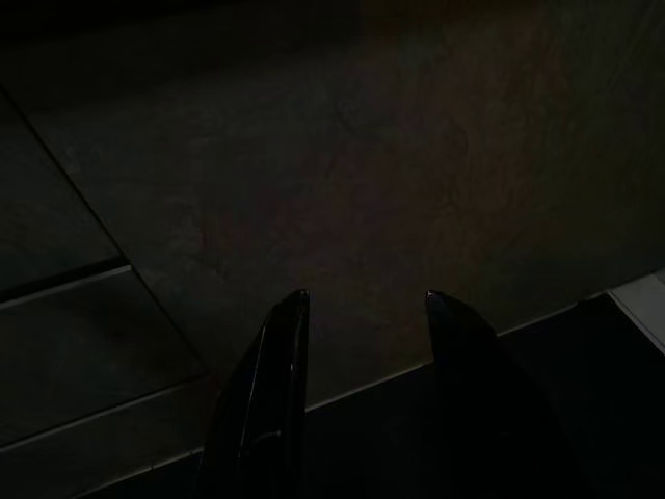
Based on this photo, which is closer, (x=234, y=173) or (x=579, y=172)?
(x=234, y=173)

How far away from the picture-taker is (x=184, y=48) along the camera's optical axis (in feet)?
0.84

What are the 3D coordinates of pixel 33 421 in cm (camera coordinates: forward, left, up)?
(50.6, 35.6, -21.2)

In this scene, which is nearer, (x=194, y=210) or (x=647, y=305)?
(x=194, y=210)

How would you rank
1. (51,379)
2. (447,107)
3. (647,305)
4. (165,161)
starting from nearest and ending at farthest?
(165,161)
(447,107)
(51,379)
(647,305)

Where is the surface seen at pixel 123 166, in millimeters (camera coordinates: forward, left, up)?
(300, 148, 55)

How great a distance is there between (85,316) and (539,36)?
0.47 m

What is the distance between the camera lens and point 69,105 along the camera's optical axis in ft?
0.85

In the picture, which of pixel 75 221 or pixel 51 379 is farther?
pixel 51 379

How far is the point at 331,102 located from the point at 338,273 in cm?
22.3

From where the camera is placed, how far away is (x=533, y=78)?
0.37m

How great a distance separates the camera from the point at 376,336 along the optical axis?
0.66 meters

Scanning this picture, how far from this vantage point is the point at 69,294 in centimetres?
37.5

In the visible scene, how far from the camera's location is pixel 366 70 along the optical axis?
1.019 ft

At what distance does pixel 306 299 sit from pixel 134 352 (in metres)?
0.44

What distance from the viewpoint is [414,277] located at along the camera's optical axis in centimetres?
55.4

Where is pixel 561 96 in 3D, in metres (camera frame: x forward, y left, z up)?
(0.401, -0.219, 0.141)

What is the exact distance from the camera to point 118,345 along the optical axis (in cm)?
45.1

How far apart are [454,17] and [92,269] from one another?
1.157 ft

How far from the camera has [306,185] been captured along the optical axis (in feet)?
1.23

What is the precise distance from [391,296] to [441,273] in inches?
2.94

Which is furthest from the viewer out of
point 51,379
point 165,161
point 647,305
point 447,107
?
point 647,305

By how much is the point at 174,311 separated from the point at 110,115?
9.00 inches
